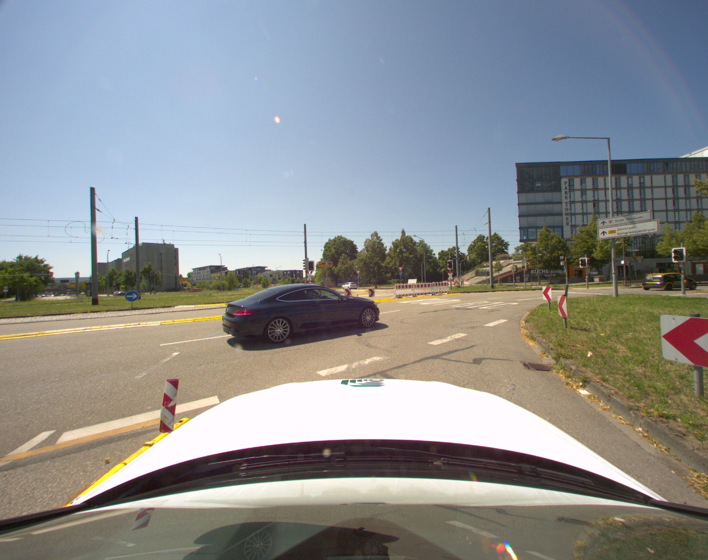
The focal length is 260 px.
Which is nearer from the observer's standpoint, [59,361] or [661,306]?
[59,361]

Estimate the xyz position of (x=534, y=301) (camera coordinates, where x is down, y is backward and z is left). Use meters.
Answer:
(1.32, -15.55, -10.30)

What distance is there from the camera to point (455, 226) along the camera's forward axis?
36.5 m

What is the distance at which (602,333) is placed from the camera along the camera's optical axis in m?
5.54

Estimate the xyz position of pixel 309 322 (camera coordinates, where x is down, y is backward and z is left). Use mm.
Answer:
(1143, -6910, 1302)

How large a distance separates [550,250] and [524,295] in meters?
38.6

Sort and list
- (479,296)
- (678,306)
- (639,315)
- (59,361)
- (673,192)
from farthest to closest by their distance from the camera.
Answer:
(673,192) > (479,296) > (678,306) > (639,315) > (59,361)

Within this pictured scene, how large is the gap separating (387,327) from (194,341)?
17.1ft

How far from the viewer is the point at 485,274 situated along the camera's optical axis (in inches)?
2677

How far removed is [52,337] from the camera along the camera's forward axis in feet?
25.6

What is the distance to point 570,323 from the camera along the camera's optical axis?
7016 mm

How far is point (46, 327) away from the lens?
385 inches

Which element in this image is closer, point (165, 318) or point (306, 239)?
point (165, 318)

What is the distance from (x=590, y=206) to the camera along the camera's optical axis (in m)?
64.3

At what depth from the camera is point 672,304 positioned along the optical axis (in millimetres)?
11934

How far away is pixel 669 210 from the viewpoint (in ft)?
212

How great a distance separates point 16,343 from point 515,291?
2810 cm

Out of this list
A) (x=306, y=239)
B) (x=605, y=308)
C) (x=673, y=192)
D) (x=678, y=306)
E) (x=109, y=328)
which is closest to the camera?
(x=109, y=328)

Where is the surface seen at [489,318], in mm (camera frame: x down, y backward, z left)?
(1387, -9375, -4620)

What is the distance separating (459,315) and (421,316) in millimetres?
1468

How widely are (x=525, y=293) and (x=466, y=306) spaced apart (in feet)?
36.6

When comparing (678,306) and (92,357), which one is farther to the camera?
(678,306)

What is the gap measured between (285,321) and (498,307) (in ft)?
33.9
